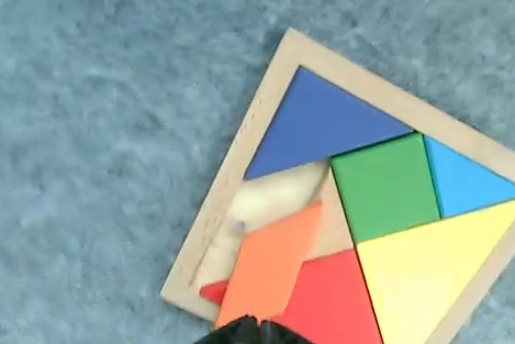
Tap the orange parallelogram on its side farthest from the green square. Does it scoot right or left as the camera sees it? Right.
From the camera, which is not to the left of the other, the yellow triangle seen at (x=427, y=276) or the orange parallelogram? The yellow triangle.
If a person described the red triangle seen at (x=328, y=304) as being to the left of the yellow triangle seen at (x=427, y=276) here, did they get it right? Yes.
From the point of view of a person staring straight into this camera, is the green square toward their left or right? Left.
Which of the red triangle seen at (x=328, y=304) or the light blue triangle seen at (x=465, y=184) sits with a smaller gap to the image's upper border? The light blue triangle.
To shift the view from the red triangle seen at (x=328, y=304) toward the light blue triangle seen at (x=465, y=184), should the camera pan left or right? Right.
